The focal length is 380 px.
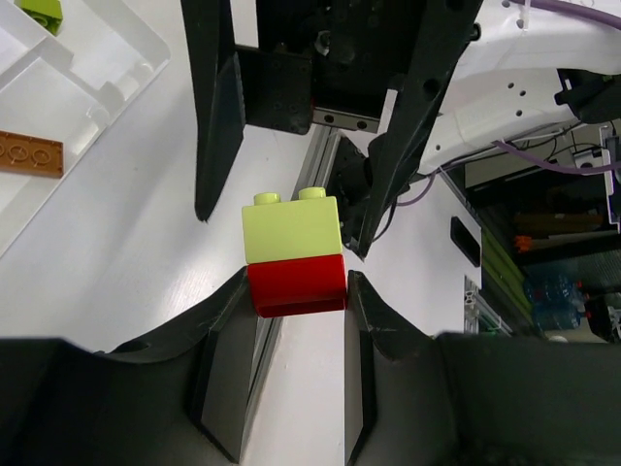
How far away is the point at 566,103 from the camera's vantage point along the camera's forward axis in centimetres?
39.9

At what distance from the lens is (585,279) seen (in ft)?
13.05

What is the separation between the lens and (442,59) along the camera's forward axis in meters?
0.16

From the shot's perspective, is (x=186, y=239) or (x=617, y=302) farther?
(x=617, y=302)

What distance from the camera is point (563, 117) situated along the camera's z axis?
1.351 ft

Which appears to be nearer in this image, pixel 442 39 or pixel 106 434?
pixel 106 434

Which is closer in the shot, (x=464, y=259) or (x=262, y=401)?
(x=262, y=401)

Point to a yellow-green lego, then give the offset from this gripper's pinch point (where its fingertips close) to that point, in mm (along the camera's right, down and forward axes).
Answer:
(292, 228), offset (0, -19, -23)

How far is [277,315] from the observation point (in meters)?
0.14

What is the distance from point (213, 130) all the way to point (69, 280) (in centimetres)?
23.9

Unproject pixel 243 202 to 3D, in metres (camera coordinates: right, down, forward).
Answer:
(-0.088, -0.044, 0.495)

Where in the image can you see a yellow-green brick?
(39,11)

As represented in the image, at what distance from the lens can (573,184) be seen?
400.0cm

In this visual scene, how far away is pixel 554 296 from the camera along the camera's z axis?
3939mm

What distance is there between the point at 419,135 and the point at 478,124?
333mm

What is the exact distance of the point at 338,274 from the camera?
0.414 feet

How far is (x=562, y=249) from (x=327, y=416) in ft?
14.27

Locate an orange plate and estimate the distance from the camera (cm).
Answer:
(29, 154), 32.4 cm

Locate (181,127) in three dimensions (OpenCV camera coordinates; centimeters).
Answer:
(-15.4, -13.0, 45.5)

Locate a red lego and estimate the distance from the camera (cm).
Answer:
[296, 283], 12.8 cm

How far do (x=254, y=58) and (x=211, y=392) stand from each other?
0.576ft
